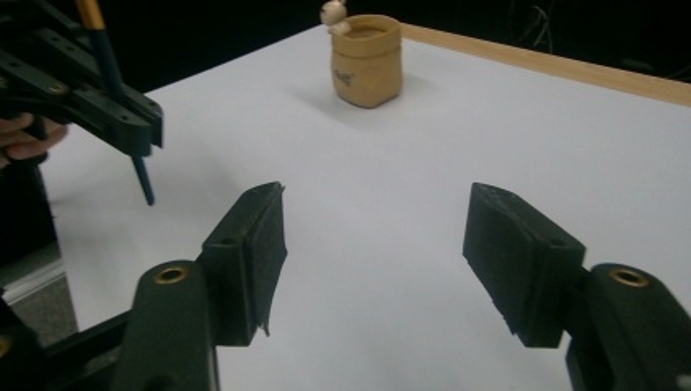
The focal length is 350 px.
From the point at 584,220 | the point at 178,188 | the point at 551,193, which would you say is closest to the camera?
the point at 584,220

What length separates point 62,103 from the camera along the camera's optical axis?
0.175 metres

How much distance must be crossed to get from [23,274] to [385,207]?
4.651 ft

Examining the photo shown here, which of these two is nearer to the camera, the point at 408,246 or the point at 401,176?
the point at 408,246

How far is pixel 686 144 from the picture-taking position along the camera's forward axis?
0.287 metres

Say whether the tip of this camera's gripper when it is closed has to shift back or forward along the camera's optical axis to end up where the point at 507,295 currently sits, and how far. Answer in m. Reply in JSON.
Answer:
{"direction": "back", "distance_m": 0.029}

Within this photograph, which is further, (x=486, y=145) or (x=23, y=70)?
(x=486, y=145)

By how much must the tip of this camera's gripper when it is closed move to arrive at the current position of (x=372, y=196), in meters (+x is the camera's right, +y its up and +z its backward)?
(0.014, 0.008, -0.179)

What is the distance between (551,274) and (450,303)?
15.2cm

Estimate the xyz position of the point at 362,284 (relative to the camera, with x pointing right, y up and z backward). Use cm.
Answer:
(1.2, -5.7, -23.2)

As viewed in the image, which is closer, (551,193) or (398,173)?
(551,193)

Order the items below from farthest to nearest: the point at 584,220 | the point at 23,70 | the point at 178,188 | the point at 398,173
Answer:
the point at 178,188 > the point at 398,173 > the point at 584,220 > the point at 23,70

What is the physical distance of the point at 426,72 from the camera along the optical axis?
0.446m

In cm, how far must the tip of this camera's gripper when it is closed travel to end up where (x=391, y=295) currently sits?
12.5

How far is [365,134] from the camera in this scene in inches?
14.11

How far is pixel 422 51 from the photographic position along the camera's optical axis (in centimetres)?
49.5

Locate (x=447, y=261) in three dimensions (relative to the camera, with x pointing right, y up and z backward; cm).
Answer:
(6.9, -4.3, -23.6)

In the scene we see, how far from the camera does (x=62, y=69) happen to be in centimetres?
20.2

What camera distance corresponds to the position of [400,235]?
0.257 m

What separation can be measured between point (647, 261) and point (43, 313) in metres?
1.389

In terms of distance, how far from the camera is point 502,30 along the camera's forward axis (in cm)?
162.8

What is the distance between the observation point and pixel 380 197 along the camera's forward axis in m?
0.288

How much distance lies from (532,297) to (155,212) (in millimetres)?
312

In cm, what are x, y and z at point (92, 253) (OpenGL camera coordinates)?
(-20.4, -4.6, -28.4)

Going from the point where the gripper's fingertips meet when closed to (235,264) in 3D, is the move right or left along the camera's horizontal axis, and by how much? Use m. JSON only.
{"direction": "left", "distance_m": 0.031}

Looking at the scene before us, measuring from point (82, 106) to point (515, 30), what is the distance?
192.5 cm

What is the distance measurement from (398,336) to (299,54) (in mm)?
462
